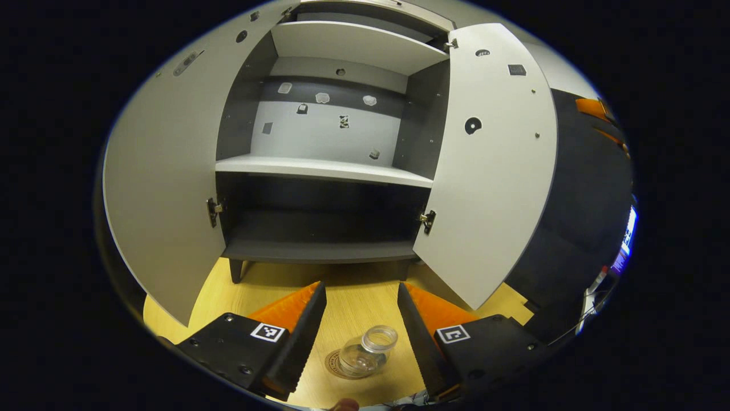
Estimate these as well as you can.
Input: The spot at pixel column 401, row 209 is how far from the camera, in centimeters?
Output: about 51.3 centimeters
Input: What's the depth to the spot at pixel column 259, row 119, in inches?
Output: about 16.9 inches
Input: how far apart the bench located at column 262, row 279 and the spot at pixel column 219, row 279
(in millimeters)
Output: about 126 millimeters
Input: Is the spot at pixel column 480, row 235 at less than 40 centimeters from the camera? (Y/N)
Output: Y
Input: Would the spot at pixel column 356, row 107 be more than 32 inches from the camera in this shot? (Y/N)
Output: N
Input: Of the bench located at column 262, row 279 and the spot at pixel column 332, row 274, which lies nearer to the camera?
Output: the bench located at column 262, row 279
